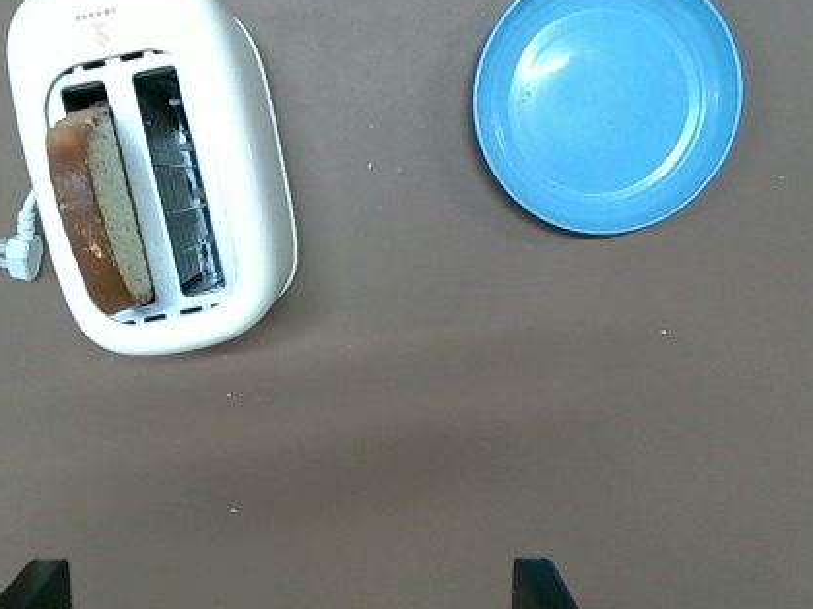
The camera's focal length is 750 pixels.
Before grasping the toaster near x=134, y=39, does the gripper need to go left?
A. Yes
B. No
=> A
Would the toaster near x=134, y=39 remain out ahead of the end effector after it moves 200 millimetres forward?
A. No
B. Yes
=> B
Moving forward 500 millimetres along where it's aimed, does the hand stay short of the slice near x=84, y=148?
A. Yes
B. No
=> B
is the slice near x=84, y=148 on the gripper's right side
A. Yes
B. No
=> B
